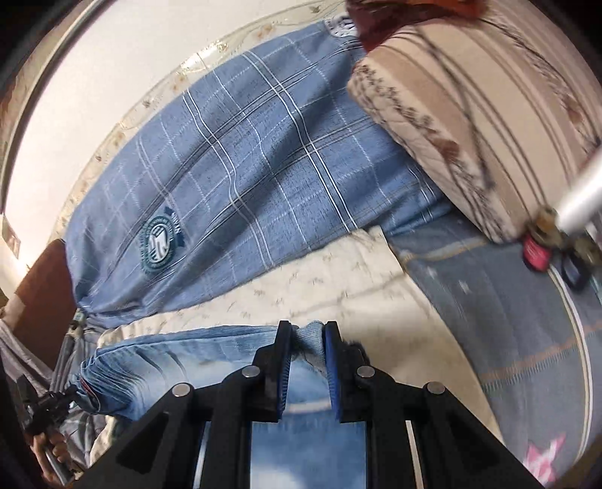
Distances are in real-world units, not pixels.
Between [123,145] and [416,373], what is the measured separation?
0.701m

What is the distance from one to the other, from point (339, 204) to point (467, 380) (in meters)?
0.306

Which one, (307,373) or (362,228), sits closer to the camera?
(307,373)

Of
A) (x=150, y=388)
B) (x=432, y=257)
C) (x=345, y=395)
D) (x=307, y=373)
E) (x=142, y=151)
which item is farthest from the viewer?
(x=142, y=151)

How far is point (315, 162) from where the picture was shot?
1.158 feet

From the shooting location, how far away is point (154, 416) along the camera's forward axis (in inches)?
1.92

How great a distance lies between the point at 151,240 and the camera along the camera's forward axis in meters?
0.439

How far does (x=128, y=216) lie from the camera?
16.48 inches

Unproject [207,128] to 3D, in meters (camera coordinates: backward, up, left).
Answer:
(-0.341, 0.247, 0.177)

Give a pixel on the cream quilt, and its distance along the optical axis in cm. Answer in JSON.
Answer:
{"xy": [339, 278], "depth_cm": 32.8}

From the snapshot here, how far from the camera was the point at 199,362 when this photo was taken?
17.0cm

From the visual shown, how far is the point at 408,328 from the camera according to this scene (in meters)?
0.247

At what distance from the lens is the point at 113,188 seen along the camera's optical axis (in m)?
0.395

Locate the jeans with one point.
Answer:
(169,357)

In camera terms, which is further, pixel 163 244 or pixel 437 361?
pixel 163 244

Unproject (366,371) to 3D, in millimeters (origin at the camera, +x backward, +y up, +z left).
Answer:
(-74, -38, -22)

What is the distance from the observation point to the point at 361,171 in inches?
13.31

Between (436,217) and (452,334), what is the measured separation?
22.5 cm

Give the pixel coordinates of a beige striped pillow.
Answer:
(470, 113)

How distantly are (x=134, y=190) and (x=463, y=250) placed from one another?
646 mm
